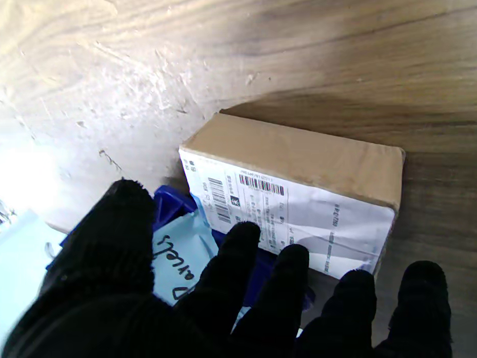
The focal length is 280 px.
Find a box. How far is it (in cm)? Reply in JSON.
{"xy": [301, 181], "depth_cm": 12.9}
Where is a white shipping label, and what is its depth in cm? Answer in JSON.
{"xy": [305, 215], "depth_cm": 14.0}
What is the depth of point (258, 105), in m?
0.185
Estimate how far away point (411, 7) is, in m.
0.117
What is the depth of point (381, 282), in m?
0.236
